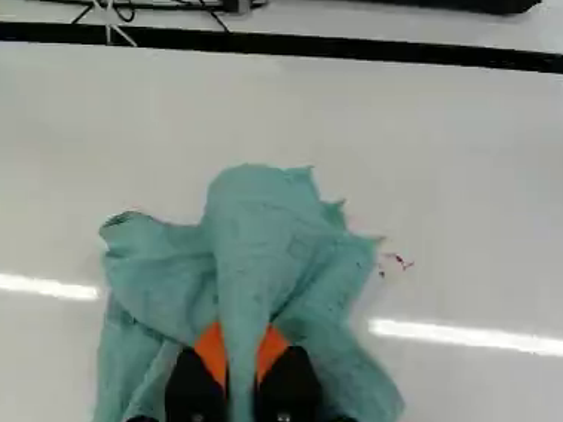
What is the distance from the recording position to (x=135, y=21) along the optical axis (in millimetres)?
404

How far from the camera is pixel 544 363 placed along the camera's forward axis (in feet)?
0.723

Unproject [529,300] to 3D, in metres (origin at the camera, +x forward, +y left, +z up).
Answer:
(0.247, -0.163, -0.061)

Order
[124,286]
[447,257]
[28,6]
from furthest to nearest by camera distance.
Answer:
[28,6], [447,257], [124,286]

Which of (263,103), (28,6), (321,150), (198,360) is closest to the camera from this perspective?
(198,360)

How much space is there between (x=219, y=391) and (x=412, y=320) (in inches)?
5.97

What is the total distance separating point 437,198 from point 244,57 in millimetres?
234

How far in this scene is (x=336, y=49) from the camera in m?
0.409

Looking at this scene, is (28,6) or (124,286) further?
(28,6)

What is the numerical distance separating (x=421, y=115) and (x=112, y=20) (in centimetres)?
32.9

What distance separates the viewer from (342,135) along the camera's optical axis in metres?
0.330

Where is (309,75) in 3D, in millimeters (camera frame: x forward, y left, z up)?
(379, -25, 128)

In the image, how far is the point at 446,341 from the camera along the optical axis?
223 millimetres

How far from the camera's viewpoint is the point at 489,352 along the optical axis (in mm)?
221

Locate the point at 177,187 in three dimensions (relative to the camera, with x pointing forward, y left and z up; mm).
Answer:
(276, 81, 17)

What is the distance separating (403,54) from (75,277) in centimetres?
38.3

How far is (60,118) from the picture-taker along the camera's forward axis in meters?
0.312

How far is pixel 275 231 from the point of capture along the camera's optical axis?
18.1cm

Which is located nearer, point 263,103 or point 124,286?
point 124,286

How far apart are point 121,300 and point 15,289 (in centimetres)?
8.3

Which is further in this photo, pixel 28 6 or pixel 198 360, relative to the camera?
pixel 28 6

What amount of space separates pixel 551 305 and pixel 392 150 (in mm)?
160

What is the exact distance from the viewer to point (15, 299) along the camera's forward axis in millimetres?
205
